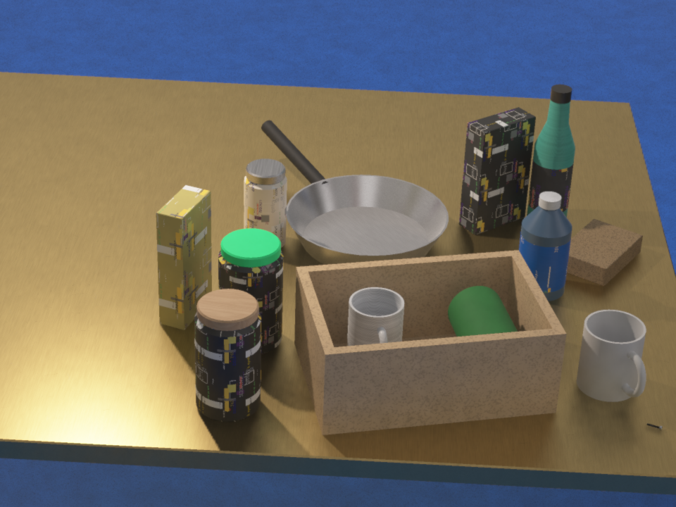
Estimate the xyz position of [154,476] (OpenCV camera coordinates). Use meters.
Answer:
(-0.332, 0.403, 2.804)

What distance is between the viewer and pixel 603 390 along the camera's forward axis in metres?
1.972

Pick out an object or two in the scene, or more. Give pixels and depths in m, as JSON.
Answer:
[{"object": "jar", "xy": [255, 277], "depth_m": 1.971}, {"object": "box", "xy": [184, 255], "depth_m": 2.028}]

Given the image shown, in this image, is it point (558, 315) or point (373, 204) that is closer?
point (558, 315)

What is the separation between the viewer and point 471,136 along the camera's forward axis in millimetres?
2267

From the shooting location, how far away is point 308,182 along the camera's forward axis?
2453 millimetres

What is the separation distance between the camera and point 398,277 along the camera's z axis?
6.657 ft

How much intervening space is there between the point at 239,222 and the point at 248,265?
37.8 centimetres

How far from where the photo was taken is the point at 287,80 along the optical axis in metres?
4.273

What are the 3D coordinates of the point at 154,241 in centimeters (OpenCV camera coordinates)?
(-27.0, -1.7, 228.2)

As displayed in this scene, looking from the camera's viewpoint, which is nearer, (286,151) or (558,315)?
(558,315)

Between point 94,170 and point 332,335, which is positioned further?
point 94,170

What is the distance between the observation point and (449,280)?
2048mm

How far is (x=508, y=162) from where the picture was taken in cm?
229.9

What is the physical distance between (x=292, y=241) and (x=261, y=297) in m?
0.317

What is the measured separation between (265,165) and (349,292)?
292 mm

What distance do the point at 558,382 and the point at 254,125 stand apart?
88.7 cm

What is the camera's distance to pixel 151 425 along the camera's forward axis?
1906 mm
